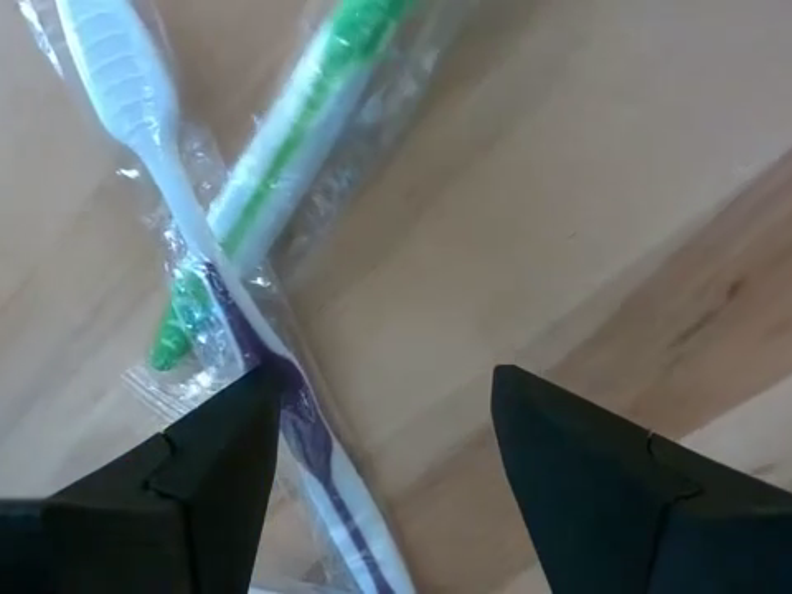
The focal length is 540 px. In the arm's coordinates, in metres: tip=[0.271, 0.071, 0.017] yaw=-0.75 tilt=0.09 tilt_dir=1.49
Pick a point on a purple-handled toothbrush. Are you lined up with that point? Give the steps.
Purple-handled toothbrush: pixel (315, 454)
Where the gripper would land: (381, 367)
Offset right in the image ≈ -0.016 m
Offset up in the image ≈ -0.024 m
Image right, in the arm's axes = (cos(yaw), sin(yaw)) = (cos(-0.75), sin(-0.75)) = (0.732, -0.682)
Image up, in the arm's axes = (-sin(yaw), cos(yaw)) = (0.682, 0.732)
Move = offset right * image right + offset up * image up = -0.016 * (0.732, -0.682) + (-0.024) * (0.682, 0.732) = (-0.028, -0.007) m
Goal = tip + move = (0.271, 0.071) + (-0.028, -0.007) = (0.243, 0.064) m
Length of the move = sqrt((-0.028)^2 + (-0.007)^2) = 0.029 m
Lined up (within 0.02 m)? 0.029 >= 0.02, so no
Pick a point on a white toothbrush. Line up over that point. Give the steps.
White toothbrush: pixel (124, 83)
Where the gripper would land: (381, 367)
Offset right in the image ≈ -0.050 m
Offset up in the image ≈ 0.060 m
Image right, in the arm's axes = (cos(yaw), sin(yaw)) = (cos(-0.75), sin(-0.75)) = (0.732, -0.682)
Image up, in the arm's axes = (-sin(yaw), cos(yaw)) = (0.682, 0.732)
Move = offset right * image right + offset up * image up = -0.050 * (0.732, -0.682) + 0.060 * (0.682, 0.732) = (0.004, 0.078) m
Goal = tip + move = (0.271, 0.071) + (0.004, 0.078) = (0.275, 0.149) m
Length of the move = sqrt(0.004^2 + 0.078^2) = 0.078 m
Lined up before moving (within 0.02 m)? 0.078 >= 0.02, so no
